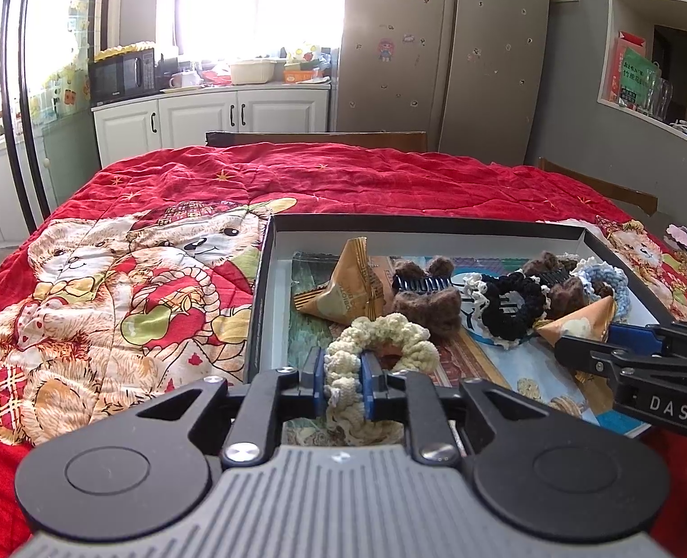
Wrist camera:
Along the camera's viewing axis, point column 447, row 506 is 4.4 centimeters out.
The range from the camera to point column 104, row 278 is 22.9 centimeters.
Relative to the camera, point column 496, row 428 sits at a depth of 6.5 centimeters.
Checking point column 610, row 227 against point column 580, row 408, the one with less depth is point column 580, row 408.
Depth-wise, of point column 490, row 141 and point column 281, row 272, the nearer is point column 281, row 272.
